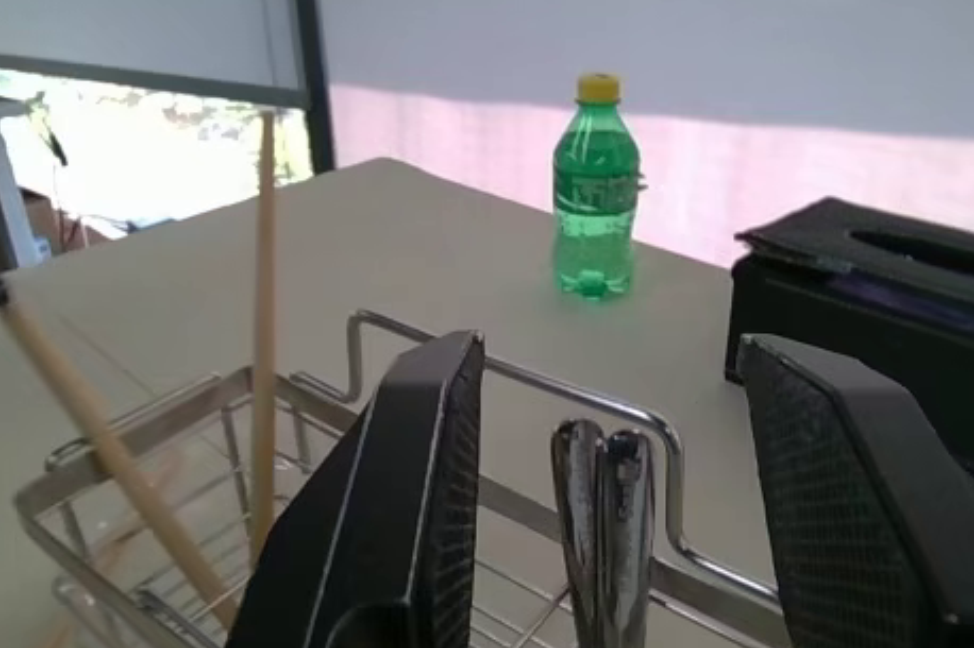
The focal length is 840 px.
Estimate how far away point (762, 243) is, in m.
0.522
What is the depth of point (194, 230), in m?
0.809
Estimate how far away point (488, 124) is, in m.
1.128
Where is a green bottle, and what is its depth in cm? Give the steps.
Pixel: (594, 154)
Endpoints: (596, 75), (596, 296)
Size in pixels = 296 - 75 = 221 px
Real size ~ 16.4 cm
Depth = focal length * real size / size in pixels = 840 * 16.4 / 221 = 62.3 cm
